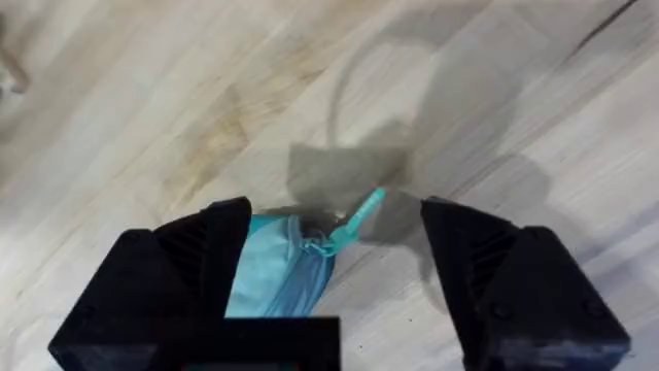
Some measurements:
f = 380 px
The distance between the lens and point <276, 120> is 302 mm.
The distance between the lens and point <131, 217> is 352 mm.
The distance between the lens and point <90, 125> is 347 mm.
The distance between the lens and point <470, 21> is 256 mm.
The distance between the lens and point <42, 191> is 373 mm.
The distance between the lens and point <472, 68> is 261 mm.
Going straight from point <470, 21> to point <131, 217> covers 330 mm.
